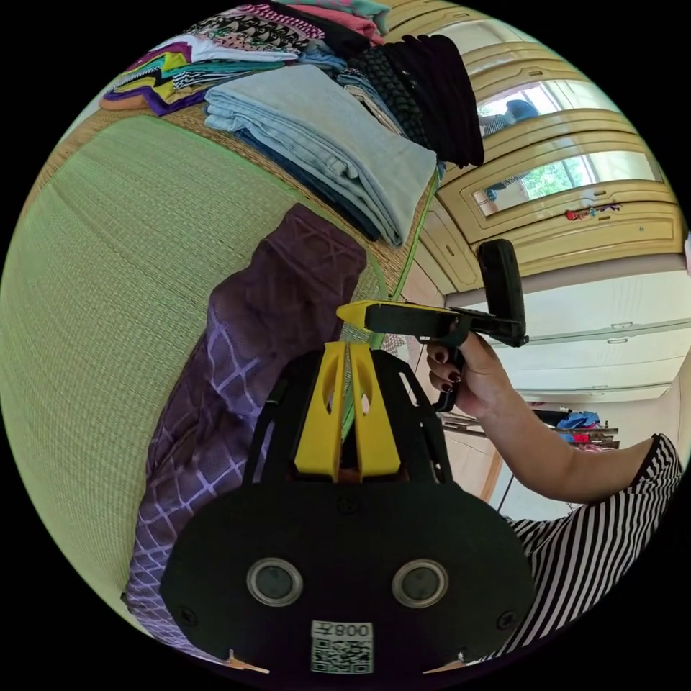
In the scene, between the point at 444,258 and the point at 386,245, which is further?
the point at 444,258

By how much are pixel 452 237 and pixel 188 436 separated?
1.802 metres

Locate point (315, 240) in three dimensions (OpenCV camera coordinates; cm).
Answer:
(-5.4, -18.1, 29.6)

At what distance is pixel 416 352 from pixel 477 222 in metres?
1.108

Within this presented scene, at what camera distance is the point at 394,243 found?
0.392 metres

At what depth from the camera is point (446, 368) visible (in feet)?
0.676

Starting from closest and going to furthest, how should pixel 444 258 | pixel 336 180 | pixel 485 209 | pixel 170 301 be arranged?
1. pixel 170 301
2. pixel 336 180
3. pixel 485 209
4. pixel 444 258

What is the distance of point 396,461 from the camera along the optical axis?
0.209 ft

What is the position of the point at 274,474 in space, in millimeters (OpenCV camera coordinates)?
(-25, 42, 59)

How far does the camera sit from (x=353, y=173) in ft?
0.908

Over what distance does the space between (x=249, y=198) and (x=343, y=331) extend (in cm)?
28.7

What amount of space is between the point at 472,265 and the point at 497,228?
43.8 cm

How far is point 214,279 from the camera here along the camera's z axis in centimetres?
23.5

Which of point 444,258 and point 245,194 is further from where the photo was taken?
point 444,258

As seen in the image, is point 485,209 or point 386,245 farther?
point 485,209

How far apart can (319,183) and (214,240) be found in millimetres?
221

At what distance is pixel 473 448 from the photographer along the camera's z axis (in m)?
2.273

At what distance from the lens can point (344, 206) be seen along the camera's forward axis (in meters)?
0.330

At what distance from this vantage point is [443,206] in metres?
1.107

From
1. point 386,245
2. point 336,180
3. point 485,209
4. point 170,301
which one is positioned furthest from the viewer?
point 485,209

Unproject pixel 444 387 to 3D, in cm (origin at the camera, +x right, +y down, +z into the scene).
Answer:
(10.9, 4.0, 21.5)

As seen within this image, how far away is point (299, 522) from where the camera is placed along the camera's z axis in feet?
0.139

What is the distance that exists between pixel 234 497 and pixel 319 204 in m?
0.446
